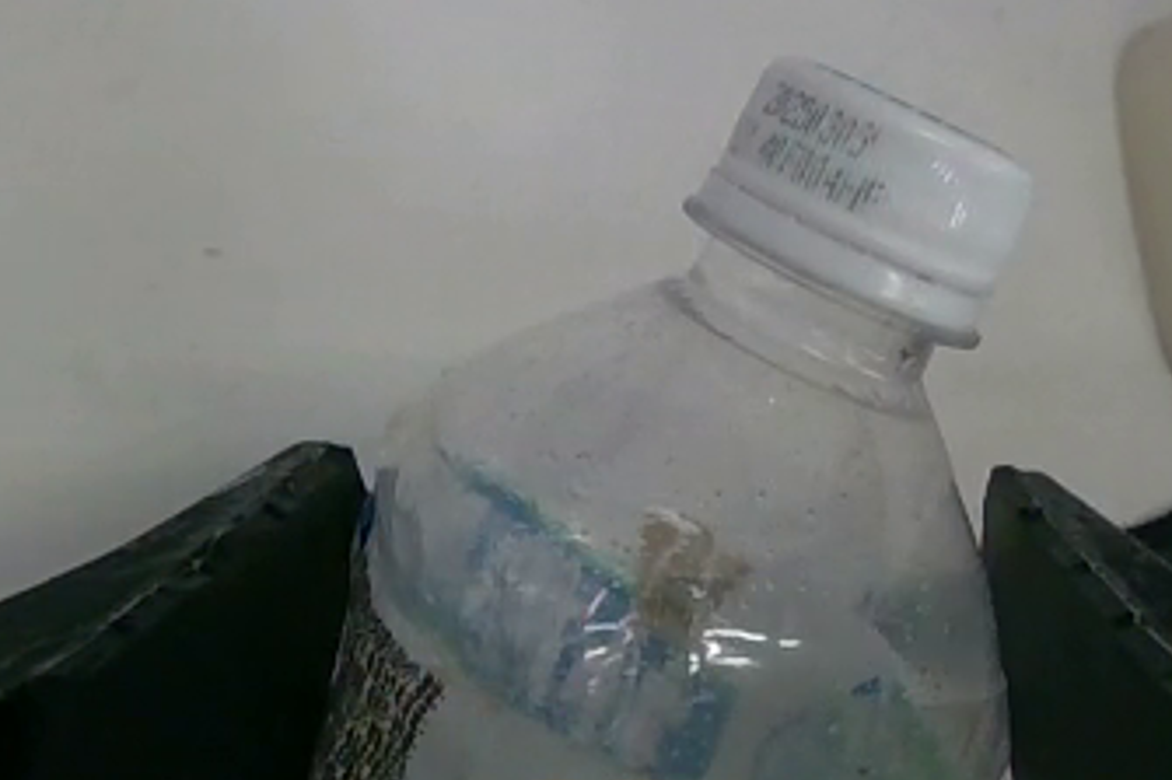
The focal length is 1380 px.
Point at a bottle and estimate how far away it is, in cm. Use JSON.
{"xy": [662, 746], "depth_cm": 11.6}
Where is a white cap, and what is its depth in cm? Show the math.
Position in the image: (848, 187)
Endpoints: (731, 134), (1004, 259)
Size in pixels = sqrt((1004 - 731)^2 + (259 - 134)^2) = 300 px
Real size ≈ 3.1 cm
Depth = focal length * real size / size in pixels = 1380 * 3.1 / 300 = 14.3 cm
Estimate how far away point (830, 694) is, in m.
0.121
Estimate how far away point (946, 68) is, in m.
0.515
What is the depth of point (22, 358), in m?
0.283
